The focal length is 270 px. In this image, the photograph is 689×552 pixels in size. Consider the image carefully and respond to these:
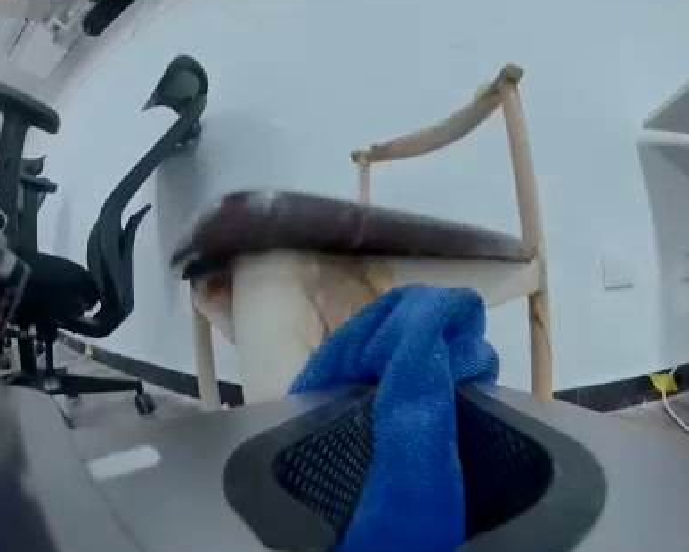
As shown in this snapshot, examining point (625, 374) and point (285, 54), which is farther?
point (285, 54)

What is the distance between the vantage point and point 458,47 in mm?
589

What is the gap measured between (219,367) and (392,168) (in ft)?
2.636

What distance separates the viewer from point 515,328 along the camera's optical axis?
0.539m

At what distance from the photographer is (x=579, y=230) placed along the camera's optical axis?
0.474 m

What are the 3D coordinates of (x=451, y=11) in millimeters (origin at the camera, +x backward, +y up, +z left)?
(-594, 866, -288)

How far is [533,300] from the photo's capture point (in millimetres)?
259

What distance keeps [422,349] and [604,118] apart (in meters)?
0.854

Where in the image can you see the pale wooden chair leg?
(269,321)

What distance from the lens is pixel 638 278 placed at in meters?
0.407

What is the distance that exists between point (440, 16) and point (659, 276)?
1030 mm

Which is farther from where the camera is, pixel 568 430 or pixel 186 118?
pixel 186 118

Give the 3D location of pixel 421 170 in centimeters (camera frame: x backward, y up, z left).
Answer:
(-63.4, 27.2, -18.7)

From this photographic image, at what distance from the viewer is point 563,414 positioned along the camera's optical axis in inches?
2.30

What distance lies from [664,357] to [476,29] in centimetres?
111.2

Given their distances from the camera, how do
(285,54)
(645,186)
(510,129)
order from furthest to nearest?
1. (285,54)
2. (645,186)
3. (510,129)

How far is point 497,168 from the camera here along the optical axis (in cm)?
55.6

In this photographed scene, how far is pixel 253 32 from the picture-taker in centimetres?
90.2

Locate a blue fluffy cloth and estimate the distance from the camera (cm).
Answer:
(387, 401), 9.3 cm
